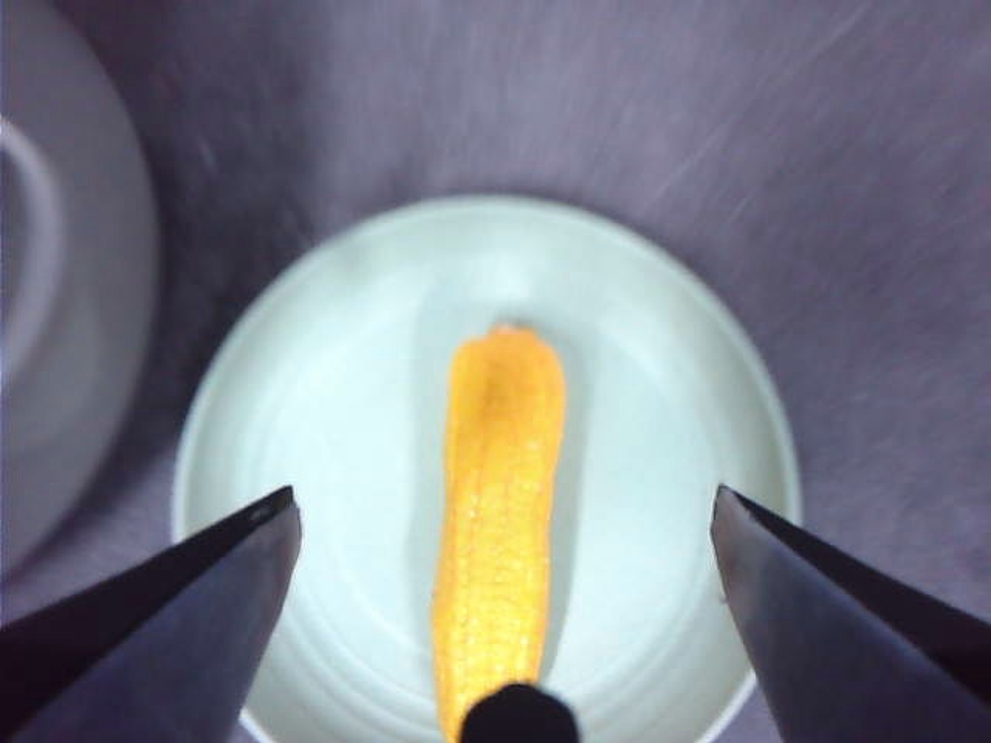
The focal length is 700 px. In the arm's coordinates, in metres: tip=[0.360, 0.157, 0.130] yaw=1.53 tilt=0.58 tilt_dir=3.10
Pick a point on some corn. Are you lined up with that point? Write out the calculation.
Corn: pixel (499, 527)
Spot straight below the gripper: (503, 509)
Offset right in the picture ~ -0.001 m
Offset up in the picture ~ -0.005 m
Picture right, in the arm's axes = (cos(yaw), sin(yaw)) = (cos(1.53), sin(1.53)) = (0.041, 0.999)
Picture up, in the arm's axes = (-sin(yaw), cos(yaw)) = (-0.999, 0.041)
Move = offset right * picture right + offset up * picture up = -0.001 * (0.041, 0.999) + (-0.005) * (-0.999, 0.041) = (0.005, -0.001) m
Target = tip + move = (0.360, 0.157) + (0.005, -0.001) = (0.365, 0.156) m
Length of the move = sqrt(0.005**2 + (-0.001)**2) = 0.005 m
Lined up (within 0.02 m)? 0.005 < 0.02, so yes
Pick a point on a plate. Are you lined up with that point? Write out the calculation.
Plate: pixel (682, 403)
Spot straight below the gripper: (503, 509)
Offset right in the picture ~ 0.063 m
Offset up in the picture ~ 0.038 m
Picture right, in the arm's axes = (cos(yaw), sin(yaw)) = (cos(1.53), sin(1.53)) = (0.041, 0.999)
Picture up, in the arm's axes = (-sin(yaw), cos(yaw)) = (-0.999, 0.041)
Move = offset right * picture right + offset up * picture up = 0.063 * (0.041, 0.999) + 0.038 * (-0.999, 0.041) = (-0.035, 0.064) m
Target = tip + move = (0.360, 0.157) + (-0.035, 0.064) = (0.325, 0.221) m
Length of the move = sqrt((-0.035)**2 + 0.064**2) = 0.073 m
Lined up (within 0.02 m)? 0.073 >= 0.02, so no
